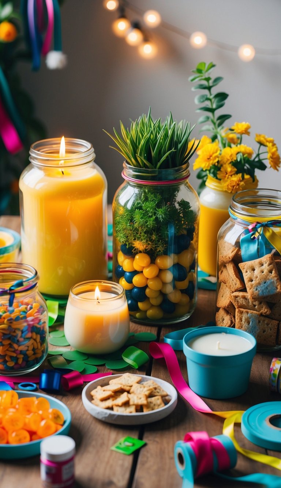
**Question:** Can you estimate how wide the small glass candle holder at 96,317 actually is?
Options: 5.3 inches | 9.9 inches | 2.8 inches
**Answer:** 2.8 inches

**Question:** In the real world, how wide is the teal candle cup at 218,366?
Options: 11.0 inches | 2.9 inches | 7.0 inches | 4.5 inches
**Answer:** 2.9 inches

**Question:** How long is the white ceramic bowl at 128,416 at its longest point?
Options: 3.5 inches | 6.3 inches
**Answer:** 3.5 inches

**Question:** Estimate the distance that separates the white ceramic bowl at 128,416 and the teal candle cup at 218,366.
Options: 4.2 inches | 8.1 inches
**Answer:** 4.2 inches

